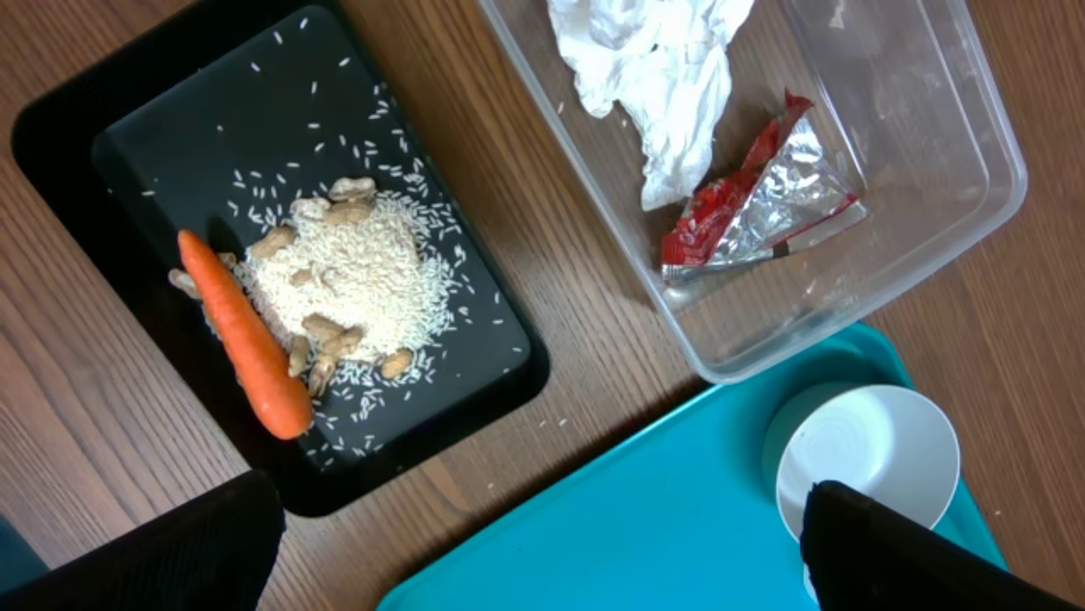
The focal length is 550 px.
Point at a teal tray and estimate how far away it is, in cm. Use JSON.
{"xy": [653, 533], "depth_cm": 38.9}
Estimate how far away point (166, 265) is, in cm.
32.9
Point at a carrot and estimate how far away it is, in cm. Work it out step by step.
Location: (277, 391)
Edge pixels: (199, 239), (297, 434)
Span in the image = √((297 - 199)² + (434 - 239)²) = 218 px
True span ≈ 12.7 cm
Depth = focal length · true span / span in the image = 550 · 12.7 / 218 = 32.0 cm
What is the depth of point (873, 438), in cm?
37.9
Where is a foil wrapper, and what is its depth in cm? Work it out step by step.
Location: (767, 213)
Edge pixels: (663, 239), (828, 155)
Span in the image = √((828 - 663)² + (239 - 155)²) = 185 px
True span ≈ 10.9 cm
Depth = focal length · true span / span in the image = 550 · 10.9 / 185 = 32.4 cm
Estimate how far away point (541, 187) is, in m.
0.34
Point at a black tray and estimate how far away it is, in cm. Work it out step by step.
Location: (194, 109)
Edge pixels: (148, 35), (412, 464)
Span in the image = √((412 - 148)² + (464 - 35)²) = 504 px
True span ≈ 27.5 cm
Depth = focal length · true span / span in the image = 550 · 27.5 / 504 = 30.0 cm
